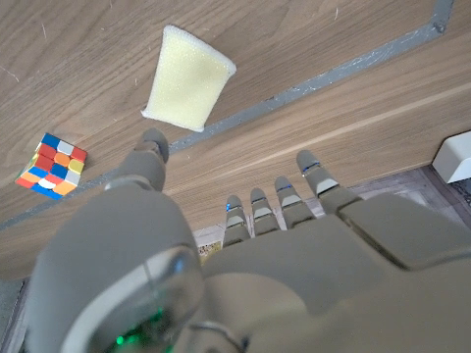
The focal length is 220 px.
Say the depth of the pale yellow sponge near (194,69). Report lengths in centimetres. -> It's roughly 23.3 centimetres from the lens.
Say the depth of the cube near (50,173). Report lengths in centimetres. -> It's roughly 28.8 centimetres from the lens.
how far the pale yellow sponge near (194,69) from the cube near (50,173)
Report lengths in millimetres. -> Around 228 millimetres.
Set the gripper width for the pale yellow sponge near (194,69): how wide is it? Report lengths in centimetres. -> Around 7.3 centimetres, I'd say.
